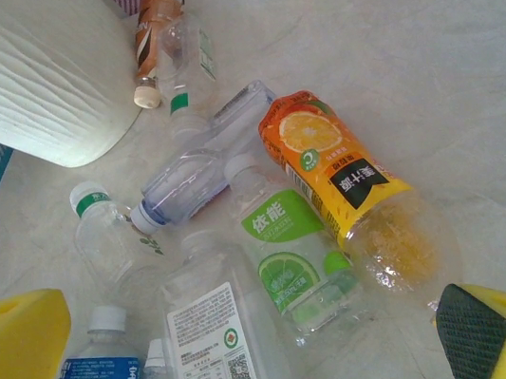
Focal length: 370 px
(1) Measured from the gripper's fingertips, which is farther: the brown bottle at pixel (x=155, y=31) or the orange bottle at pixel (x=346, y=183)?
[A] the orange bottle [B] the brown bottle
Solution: [B]
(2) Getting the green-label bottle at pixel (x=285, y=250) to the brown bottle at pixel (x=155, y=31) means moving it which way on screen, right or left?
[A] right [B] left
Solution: [B]
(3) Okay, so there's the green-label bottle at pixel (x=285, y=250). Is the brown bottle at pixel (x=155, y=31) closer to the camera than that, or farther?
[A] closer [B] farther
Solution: [B]
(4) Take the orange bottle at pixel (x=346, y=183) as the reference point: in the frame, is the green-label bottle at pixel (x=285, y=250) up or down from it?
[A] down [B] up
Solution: [A]
